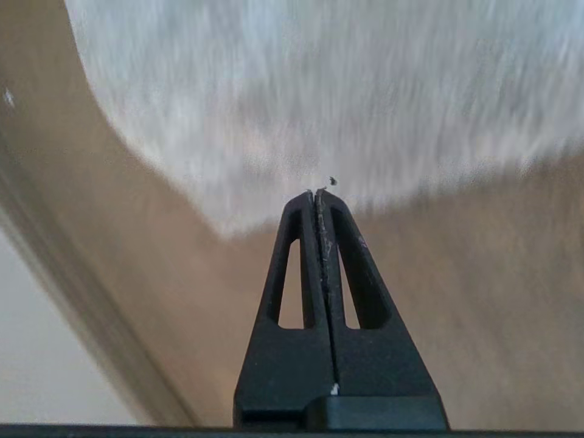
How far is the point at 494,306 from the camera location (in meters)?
0.206

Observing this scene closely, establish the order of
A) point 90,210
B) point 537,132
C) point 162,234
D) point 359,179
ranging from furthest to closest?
point 90,210
point 162,234
point 359,179
point 537,132

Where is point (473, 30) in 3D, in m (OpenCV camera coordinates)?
(0.066, -0.068, 0.142)

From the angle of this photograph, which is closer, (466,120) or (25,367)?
(466,120)

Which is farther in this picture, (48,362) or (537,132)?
(48,362)

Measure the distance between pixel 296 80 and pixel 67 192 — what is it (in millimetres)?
458

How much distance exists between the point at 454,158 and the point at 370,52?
6.0cm

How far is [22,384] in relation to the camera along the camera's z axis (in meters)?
0.550

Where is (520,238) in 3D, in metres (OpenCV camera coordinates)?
(0.104, 0.009, 0.179)

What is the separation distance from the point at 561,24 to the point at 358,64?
76 millimetres

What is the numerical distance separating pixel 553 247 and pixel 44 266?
64.9 cm

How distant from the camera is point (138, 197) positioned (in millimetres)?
400

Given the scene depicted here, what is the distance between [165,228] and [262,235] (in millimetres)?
157

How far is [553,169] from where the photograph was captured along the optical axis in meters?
0.155

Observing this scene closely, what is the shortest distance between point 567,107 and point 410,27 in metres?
0.064

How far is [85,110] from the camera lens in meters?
0.376

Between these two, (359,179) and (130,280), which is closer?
(359,179)

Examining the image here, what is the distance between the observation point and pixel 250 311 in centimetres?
38.2

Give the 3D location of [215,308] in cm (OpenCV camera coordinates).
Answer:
(-8.4, 9.7, 42.1)

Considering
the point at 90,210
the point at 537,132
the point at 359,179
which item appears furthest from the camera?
the point at 90,210

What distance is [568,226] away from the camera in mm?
164

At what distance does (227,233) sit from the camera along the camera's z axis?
12.50 inches

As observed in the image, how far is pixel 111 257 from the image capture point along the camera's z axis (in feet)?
1.794
